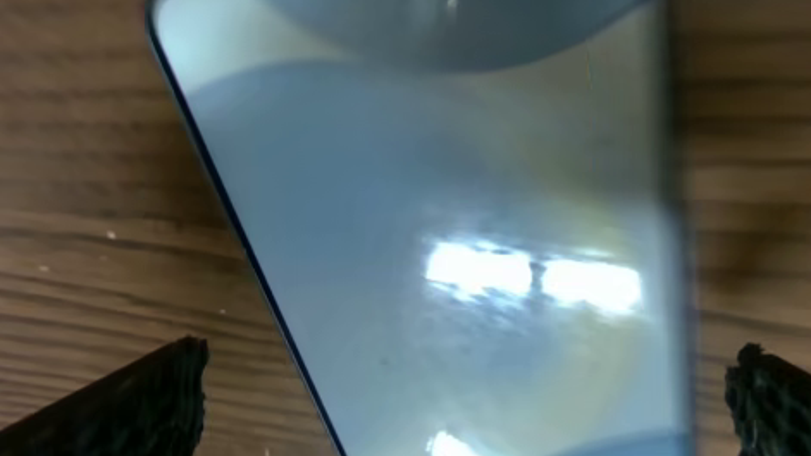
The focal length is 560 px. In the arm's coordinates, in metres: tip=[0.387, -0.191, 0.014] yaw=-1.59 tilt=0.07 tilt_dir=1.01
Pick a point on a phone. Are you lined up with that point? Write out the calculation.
Phone: at (415, 61)
Where the gripper would land: (478, 307)
Gap right in the image ≈ -0.010 m
Gap up in the image ≈ 0.050 m
Image right, in the arm's axes = (cos(yaw), sin(yaw)) = (cos(-1.59), sin(-1.59)) = (-0.019, -1.000)
Image up, in the arm's axes = (-sin(yaw), cos(yaw)) = (1.000, -0.019)
Move = gap right × image right + gap up × image up = -0.010 × (-0.019, -1.000) + 0.050 × (1.000, -0.019) = (0.050, 0.009) m
Target = tip + move = (0.387, -0.191) + (0.050, 0.009) = (0.437, -0.182) m
Distance to move = √(0.050² + 0.009²) = 0.051 m
Lined up (within 0.02 m)? 0.051 ≥ 0.02, so no
